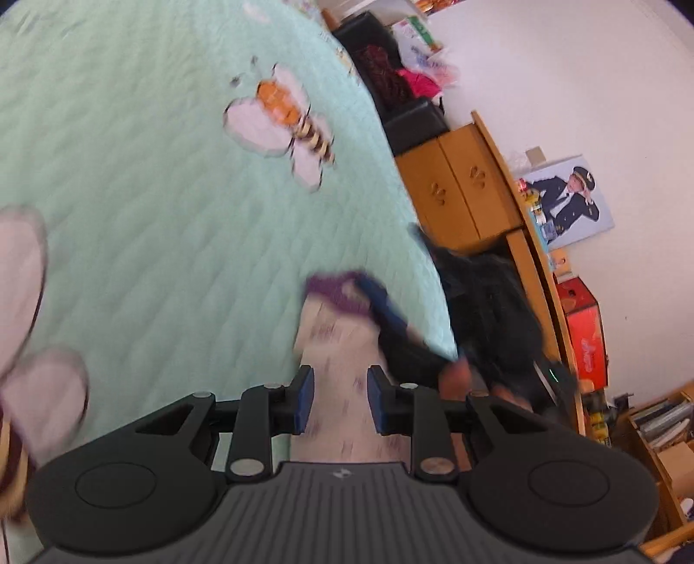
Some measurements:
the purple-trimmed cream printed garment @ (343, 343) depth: 19.9 centimeters
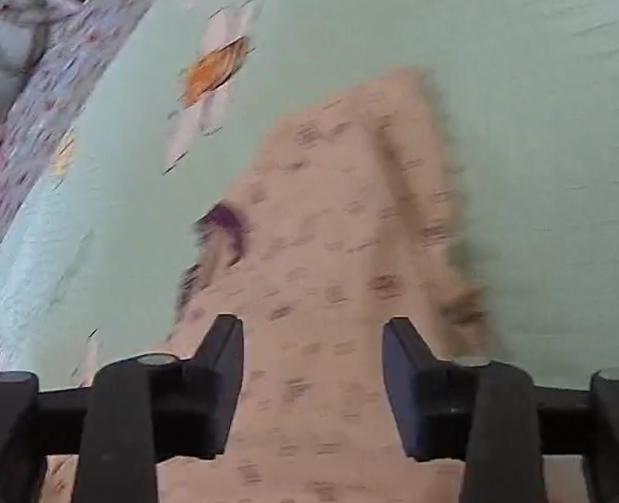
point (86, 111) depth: 93.8 centimeters
